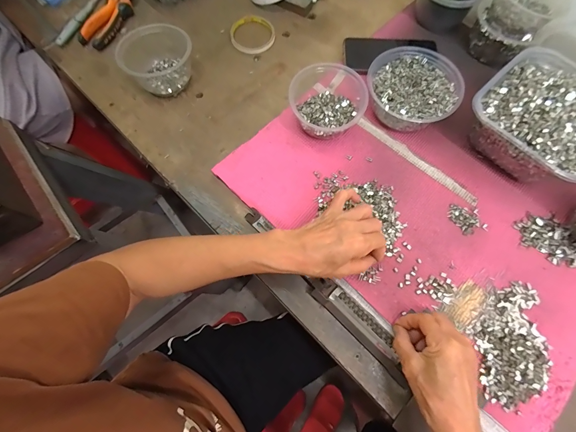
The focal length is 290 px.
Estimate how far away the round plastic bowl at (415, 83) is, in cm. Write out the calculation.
Opposite edges: (367, 87), (465, 87)
Physical size ≈ 15.2 cm
Size in the image = 465 - 367 = 98 px
Depth = focal length * physical size / size in the image = 290 * 15.2 / 98 = 45.0 cm
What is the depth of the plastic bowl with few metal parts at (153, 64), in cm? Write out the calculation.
Opposite edges: (115, 59), (190, 59)
Physical size ≈ 12.6 cm
Size in the image = 190 - 115 = 75 px
Depth = focal length * physical size / size in the image = 290 * 12.6 / 75 = 48.7 cm
